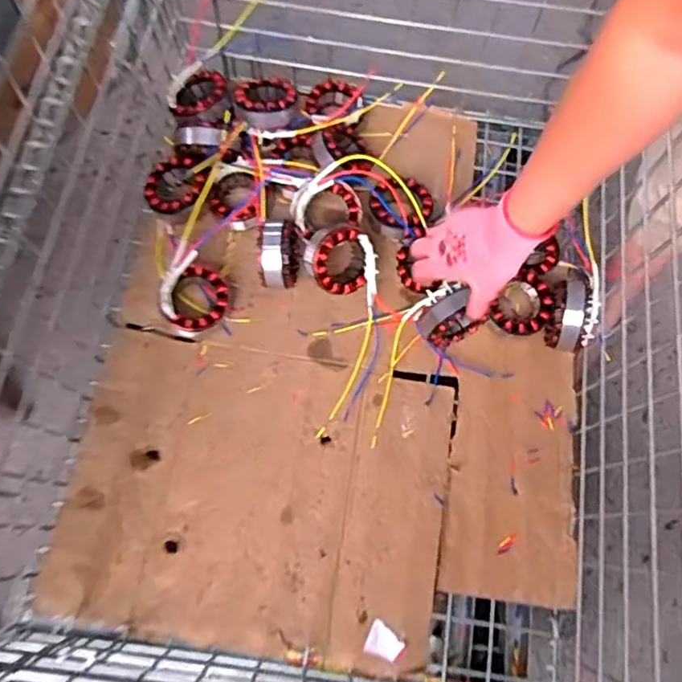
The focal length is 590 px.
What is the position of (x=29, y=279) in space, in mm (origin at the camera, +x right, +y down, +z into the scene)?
(-289, -57, 538)

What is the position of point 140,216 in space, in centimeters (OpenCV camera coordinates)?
(-26.7, -16.6, 77.4)

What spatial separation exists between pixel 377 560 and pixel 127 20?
2.223 ft

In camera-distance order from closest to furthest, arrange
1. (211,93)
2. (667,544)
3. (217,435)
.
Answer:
(667,544) → (217,435) → (211,93)

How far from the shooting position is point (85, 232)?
24.77 inches

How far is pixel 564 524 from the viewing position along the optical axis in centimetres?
68.6

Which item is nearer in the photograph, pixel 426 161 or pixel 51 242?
pixel 51 242

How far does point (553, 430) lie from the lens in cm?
73.0

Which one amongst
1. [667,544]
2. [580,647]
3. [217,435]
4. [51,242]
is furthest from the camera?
[217,435]

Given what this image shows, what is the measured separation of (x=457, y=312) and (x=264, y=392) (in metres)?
0.26

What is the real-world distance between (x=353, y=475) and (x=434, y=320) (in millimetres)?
208

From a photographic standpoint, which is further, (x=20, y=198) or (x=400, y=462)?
(x=400, y=462)

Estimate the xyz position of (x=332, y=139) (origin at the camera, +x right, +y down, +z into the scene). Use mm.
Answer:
(-11, -262, 759)

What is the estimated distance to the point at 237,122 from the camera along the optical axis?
2.395 ft

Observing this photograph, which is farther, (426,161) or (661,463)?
(426,161)

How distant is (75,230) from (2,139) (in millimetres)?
141

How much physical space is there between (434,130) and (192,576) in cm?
67.9

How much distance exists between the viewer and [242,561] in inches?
26.32

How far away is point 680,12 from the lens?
0.29 m

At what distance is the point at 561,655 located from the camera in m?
0.66

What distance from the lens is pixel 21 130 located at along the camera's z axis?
19.76 inches

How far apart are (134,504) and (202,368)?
178 millimetres

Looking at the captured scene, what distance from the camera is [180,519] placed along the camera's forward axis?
682mm
